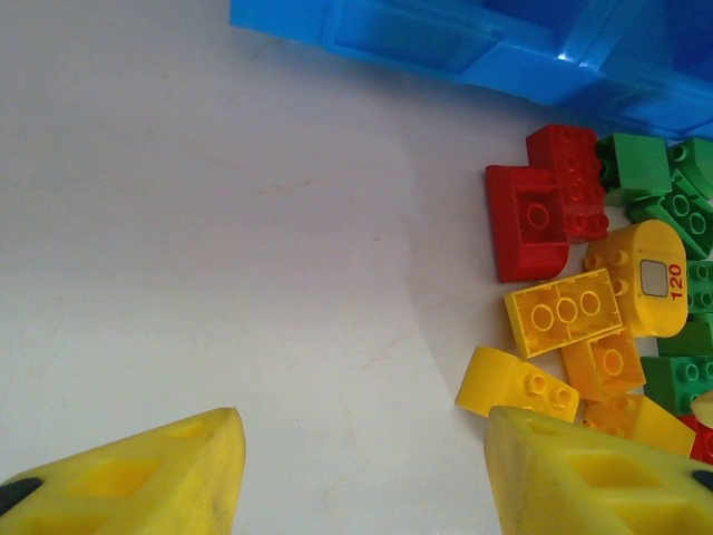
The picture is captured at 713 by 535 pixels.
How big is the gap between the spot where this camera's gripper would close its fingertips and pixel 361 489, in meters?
0.119

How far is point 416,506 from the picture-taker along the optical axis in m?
0.201

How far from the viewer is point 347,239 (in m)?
0.210

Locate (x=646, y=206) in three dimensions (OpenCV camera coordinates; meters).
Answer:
(0.169, -0.035, 0.254)

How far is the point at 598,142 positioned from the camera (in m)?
0.245

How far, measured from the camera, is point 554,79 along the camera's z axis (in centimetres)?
20.9

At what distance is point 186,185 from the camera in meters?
0.190

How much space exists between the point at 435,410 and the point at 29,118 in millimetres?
216

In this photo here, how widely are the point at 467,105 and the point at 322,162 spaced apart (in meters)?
0.094

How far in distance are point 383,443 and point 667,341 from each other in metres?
0.185

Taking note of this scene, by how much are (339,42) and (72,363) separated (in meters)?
0.168

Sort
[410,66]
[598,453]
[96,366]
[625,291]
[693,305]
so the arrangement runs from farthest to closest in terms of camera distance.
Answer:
[693,305]
[625,291]
[410,66]
[96,366]
[598,453]

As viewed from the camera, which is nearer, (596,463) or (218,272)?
(596,463)

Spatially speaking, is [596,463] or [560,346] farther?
[560,346]

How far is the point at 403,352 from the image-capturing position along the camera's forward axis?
0.690 feet

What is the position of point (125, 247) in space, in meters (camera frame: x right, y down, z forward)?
(-0.095, -0.008, 0.178)

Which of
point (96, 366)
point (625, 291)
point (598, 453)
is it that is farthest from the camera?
point (625, 291)

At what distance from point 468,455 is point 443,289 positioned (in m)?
0.082

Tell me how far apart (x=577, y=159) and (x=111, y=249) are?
232mm

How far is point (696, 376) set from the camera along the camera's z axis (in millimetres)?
237

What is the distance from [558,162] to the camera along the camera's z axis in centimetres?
23.4

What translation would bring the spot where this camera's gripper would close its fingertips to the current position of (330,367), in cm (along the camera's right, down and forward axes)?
(-1.4, 1.0, 10.4)

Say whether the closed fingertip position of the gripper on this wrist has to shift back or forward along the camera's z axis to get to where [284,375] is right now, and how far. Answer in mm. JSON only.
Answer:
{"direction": "forward", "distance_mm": 97}

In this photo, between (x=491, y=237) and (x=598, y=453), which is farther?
(x=491, y=237)

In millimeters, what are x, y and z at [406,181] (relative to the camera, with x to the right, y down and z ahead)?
(25, -44, 225)

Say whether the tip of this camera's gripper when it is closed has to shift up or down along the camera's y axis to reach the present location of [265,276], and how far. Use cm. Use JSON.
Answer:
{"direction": "up", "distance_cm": 3.0}

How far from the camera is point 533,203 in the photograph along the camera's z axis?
226 millimetres
